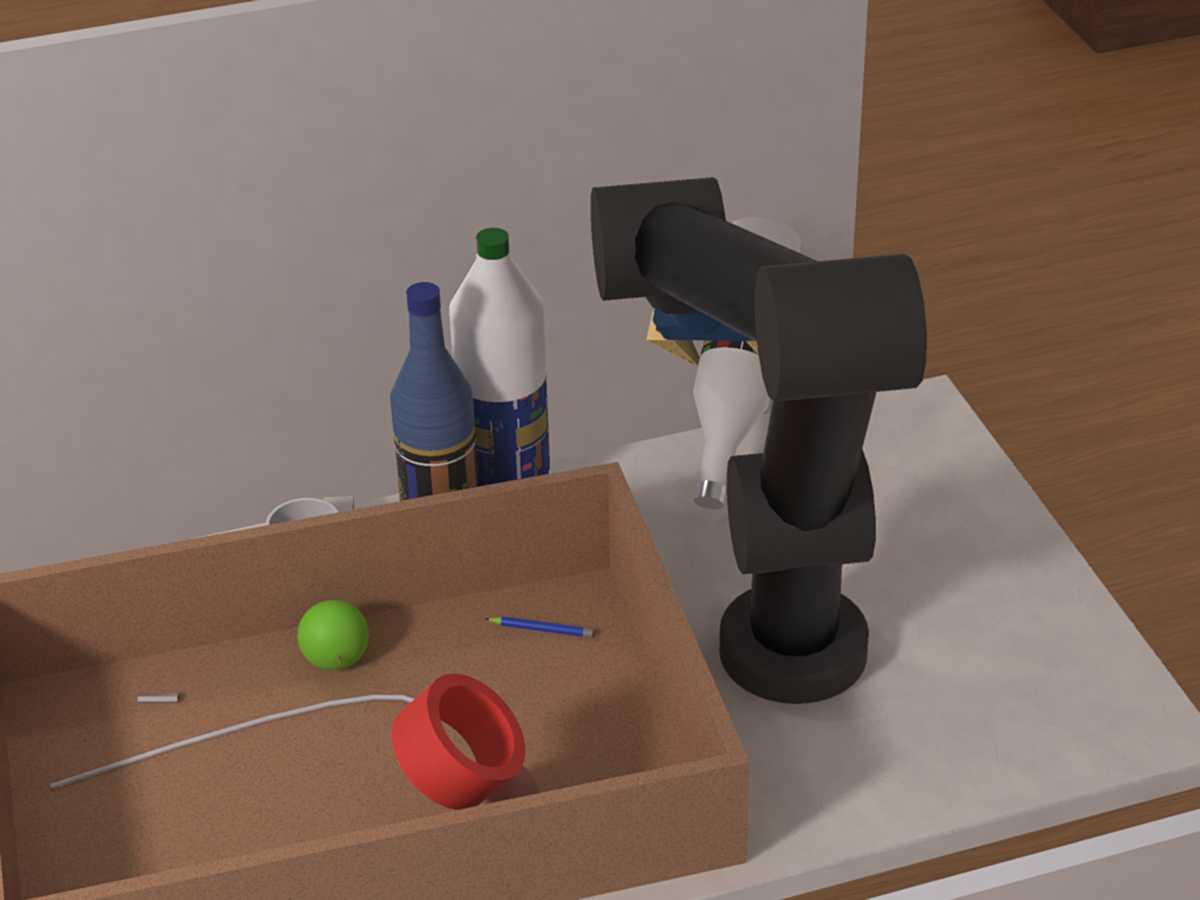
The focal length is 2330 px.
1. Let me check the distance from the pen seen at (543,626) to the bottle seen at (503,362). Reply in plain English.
Going straight from the pen seen at (543,626) to the bottle seen at (503,362) covers 0.25 m.
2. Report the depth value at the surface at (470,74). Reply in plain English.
The distance between the lens and the surface at (470,74) is 2.39 m.
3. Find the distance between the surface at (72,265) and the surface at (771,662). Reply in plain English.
A straight line from the surface at (72,265) to the surface at (771,662) would be 0.84 m long.
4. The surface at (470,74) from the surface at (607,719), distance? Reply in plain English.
The surface at (470,74) and the surface at (607,719) sit about 0.71 m from each other.
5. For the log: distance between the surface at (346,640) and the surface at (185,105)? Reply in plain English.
Between the surface at (346,640) and the surface at (185,105), the distance is 0.59 m.
